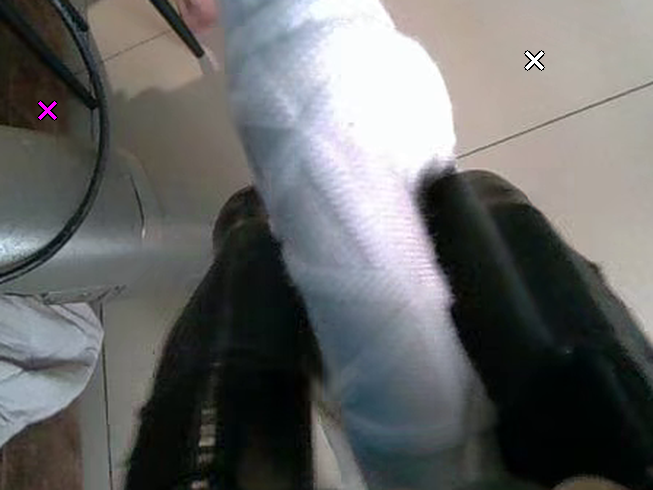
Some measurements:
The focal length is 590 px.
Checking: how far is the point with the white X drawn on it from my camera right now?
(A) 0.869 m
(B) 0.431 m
(A)
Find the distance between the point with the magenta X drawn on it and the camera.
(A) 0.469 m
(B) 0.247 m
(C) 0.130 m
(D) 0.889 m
(D)
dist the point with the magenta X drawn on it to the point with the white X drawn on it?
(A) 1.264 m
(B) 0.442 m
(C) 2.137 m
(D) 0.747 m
(D)
